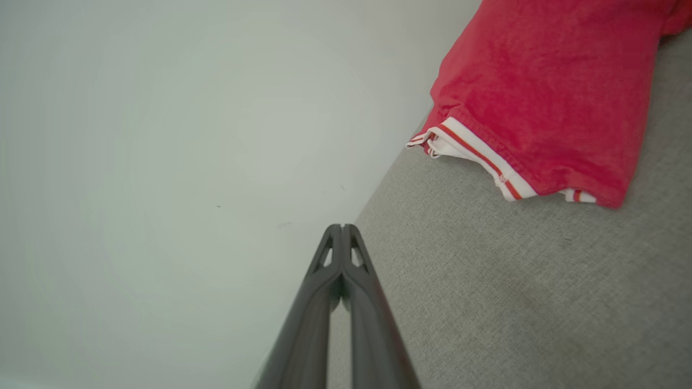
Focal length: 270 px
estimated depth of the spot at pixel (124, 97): 53.8 cm
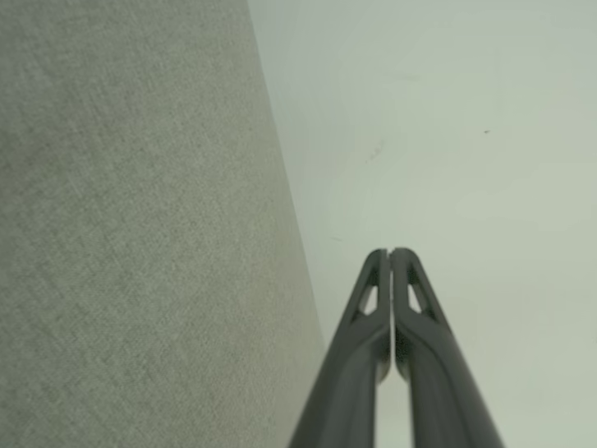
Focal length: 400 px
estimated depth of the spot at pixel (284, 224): 39.2 cm
